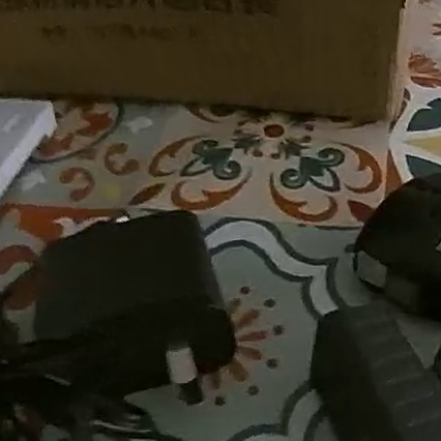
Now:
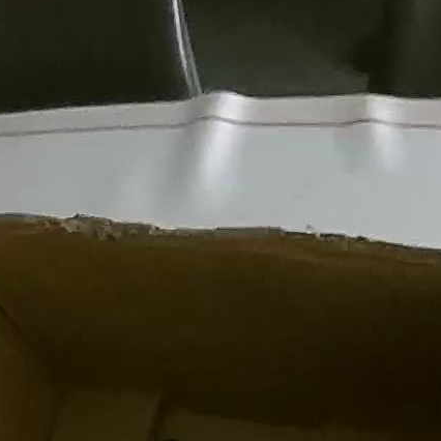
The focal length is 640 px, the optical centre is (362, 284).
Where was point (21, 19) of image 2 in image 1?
out of view
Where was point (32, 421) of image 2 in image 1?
out of view
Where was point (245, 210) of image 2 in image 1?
out of view
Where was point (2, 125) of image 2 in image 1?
out of view
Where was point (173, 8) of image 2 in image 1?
out of view
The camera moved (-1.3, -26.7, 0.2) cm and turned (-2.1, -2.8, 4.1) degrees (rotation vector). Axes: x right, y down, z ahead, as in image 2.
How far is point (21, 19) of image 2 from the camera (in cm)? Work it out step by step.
Same point in image 1: out of view, so can't triangulate
Estimated depth: about 52.0 cm
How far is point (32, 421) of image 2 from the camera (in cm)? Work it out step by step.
Same point in image 1: out of view, so can't triangulate
Estimated depth: about 31.2 cm
